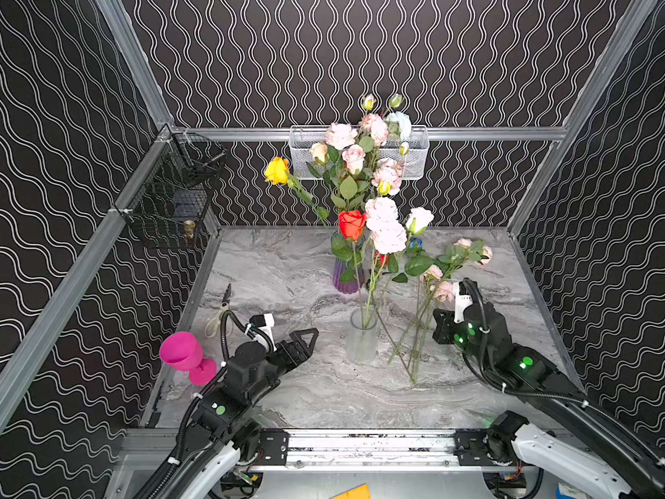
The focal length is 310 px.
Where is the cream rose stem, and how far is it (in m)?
(319, 151), 0.810 m
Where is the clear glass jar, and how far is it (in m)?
(362, 332), 0.815 m
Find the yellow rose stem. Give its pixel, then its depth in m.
(276, 168), 0.777 m
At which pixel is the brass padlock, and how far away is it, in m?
(189, 224), 0.829 m
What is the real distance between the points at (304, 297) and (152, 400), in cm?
51.0
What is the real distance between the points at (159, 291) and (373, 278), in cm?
63.6
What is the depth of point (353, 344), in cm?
81.7
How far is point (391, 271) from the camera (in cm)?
70.9
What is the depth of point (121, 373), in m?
0.760
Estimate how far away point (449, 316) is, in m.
0.690
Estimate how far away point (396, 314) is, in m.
0.989
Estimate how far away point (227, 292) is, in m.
1.033
